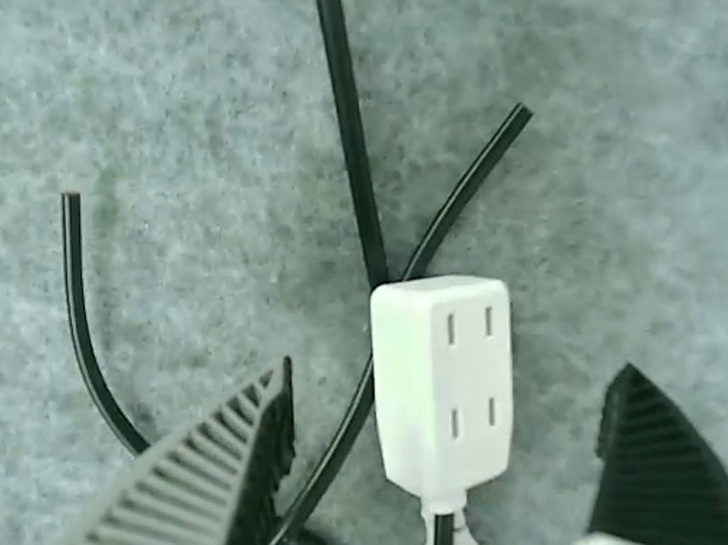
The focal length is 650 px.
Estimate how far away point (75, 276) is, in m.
0.142
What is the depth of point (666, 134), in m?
0.159
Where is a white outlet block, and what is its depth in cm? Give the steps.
Position in the image: (438, 350)
Endpoints: (375, 398), (511, 391)
Apparent span = sqrt((511 - 375)^2 + (398 - 391)^2) = 136 px
Real span: about 2.9 cm
Distance = focal length * real span / apparent span = 650 * 2.9 / 136 = 13.9 cm
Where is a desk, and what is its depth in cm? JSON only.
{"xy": [63, 48], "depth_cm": 14.2}
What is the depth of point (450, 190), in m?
0.155
